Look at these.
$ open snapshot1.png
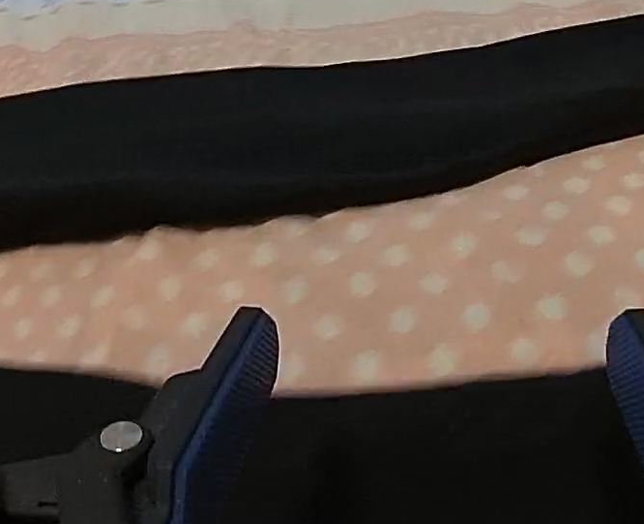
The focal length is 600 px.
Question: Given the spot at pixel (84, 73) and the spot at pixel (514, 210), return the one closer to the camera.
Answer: spot at pixel (514, 210)

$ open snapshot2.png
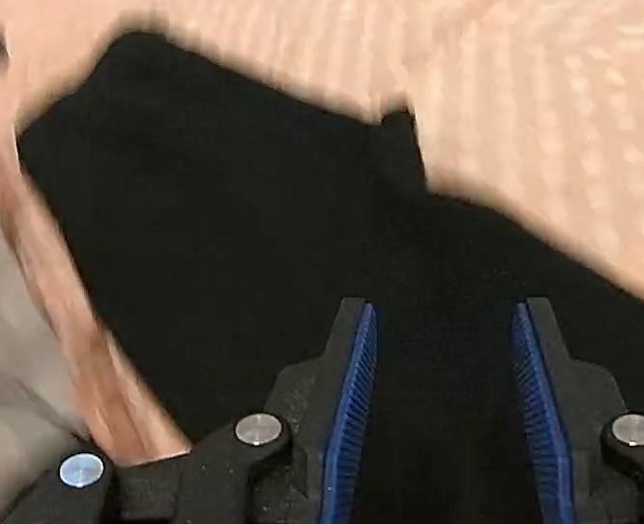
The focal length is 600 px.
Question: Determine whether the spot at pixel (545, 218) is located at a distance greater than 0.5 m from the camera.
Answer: No.

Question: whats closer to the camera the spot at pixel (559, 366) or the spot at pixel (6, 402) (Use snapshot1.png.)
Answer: spot at pixel (559, 366)

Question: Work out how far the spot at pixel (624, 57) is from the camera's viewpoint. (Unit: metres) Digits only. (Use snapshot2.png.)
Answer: 0.269

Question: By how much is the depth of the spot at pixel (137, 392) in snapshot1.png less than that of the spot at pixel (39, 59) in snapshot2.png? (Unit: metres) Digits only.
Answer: 0.290

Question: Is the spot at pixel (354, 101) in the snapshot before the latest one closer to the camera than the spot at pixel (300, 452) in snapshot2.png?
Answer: No.

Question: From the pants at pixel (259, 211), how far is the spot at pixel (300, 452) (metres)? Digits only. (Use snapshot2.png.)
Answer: 0.187

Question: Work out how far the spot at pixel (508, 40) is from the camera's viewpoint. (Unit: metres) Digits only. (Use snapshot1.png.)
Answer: 0.302

